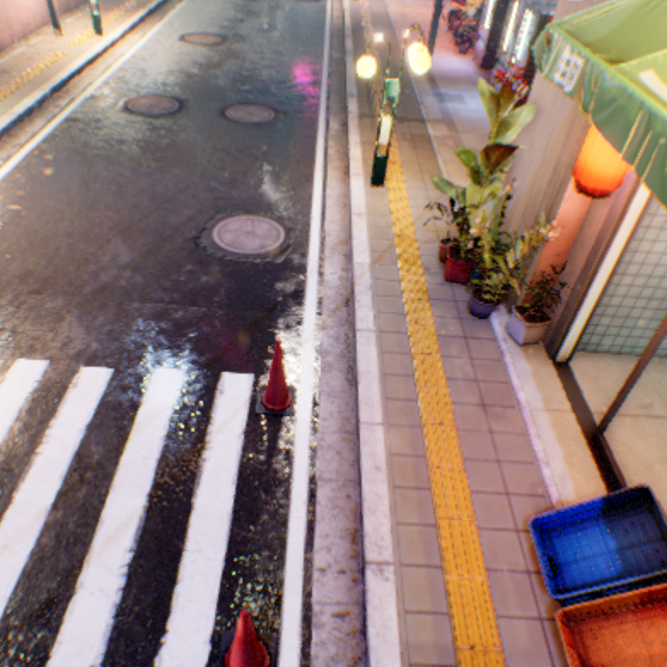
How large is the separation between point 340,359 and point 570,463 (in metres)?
2.55

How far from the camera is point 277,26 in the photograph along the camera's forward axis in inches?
707

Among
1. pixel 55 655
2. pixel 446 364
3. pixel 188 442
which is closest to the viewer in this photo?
pixel 55 655

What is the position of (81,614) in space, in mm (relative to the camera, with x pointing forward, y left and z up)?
(3947, 1838, -2045)

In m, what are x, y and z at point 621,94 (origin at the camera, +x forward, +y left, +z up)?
(3.24, -1.70, 1.41)

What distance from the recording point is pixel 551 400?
5740mm

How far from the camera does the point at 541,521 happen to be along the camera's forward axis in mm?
4437

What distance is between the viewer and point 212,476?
4914 millimetres

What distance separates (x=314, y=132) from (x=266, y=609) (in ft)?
31.3

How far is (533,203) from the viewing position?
624 cm

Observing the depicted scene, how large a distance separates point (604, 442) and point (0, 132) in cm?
1057

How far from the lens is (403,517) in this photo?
4546mm

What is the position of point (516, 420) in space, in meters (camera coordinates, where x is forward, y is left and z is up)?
(5.48, -1.81, -0.86)

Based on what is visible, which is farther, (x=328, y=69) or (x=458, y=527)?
(x=328, y=69)

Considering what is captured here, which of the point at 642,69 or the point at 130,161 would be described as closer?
the point at 642,69

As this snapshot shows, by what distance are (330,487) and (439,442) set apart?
1.11m

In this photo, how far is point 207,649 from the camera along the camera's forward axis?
386cm

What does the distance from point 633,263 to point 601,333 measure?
0.94m

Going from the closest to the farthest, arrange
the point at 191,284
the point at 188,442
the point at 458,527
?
the point at 458,527, the point at 188,442, the point at 191,284

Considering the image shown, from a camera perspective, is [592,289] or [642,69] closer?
[642,69]

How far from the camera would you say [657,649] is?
3607mm

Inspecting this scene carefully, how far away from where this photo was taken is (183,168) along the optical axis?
9533mm

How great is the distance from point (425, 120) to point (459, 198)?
18.6 feet
